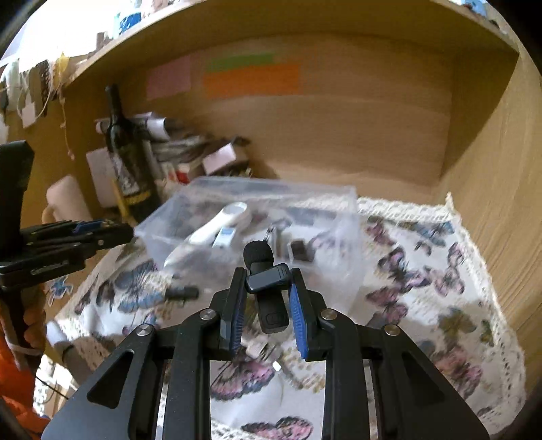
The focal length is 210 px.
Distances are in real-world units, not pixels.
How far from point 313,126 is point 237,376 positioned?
0.414 meters

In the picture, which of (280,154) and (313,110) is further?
(280,154)

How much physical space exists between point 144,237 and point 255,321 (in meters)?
0.162

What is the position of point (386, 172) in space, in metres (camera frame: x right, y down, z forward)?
(0.251, -0.109, 0.376)

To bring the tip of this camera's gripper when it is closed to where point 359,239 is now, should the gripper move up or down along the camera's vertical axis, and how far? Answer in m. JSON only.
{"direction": "up", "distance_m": 0.022}

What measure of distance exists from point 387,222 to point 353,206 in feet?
0.428

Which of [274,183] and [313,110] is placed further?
[313,110]

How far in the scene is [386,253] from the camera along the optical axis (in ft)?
0.869

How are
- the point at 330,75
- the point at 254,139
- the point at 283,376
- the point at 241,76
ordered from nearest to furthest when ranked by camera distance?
the point at 283,376 < the point at 330,75 < the point at 241,76 < the point at 254,139

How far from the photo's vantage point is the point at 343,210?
361 mm

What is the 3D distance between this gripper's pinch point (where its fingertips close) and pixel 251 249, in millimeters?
23

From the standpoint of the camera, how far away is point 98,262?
11.21 inches

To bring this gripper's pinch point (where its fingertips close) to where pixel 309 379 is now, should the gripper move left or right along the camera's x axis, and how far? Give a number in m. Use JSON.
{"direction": "right", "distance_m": 0.038}

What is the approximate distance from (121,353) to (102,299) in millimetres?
252

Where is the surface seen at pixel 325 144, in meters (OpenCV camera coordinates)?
(0.120, -0.161, 0.384)

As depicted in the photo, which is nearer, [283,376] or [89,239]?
[89,239]

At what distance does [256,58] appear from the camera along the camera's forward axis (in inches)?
12.30

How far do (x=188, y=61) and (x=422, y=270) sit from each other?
1.934 ft

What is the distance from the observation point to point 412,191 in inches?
14.69

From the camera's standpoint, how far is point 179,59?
0.334 metres

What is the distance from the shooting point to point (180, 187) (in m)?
0.394

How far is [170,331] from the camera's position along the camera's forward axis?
6.9cm

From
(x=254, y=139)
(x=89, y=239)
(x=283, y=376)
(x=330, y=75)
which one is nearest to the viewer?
(x=89, y=239)

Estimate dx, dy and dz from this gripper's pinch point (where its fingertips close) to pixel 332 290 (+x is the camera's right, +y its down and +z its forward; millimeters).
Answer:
(60, 23, 48)

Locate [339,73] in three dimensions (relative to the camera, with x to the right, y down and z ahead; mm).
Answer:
(135, -278, 292)

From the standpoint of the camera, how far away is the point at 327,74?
0.300 metres

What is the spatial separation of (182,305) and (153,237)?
0.087m
